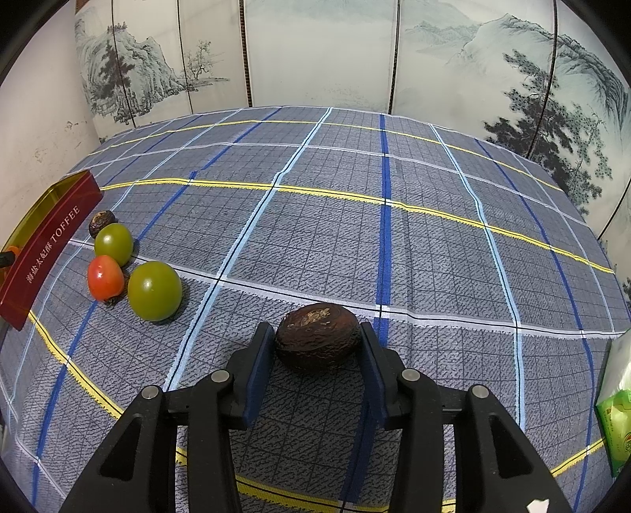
### How wide is the wrinkled brown fruit, for grasping purposes? I need it in metres.
0.038 meters.

### What's the camera's distance to the plaid cloth? I need it in metres.
0.177 meters.

### From where the camera stands, is the orange-red tomato or the wrinkled brown fruit closer?
The wrinkled brown fruit.

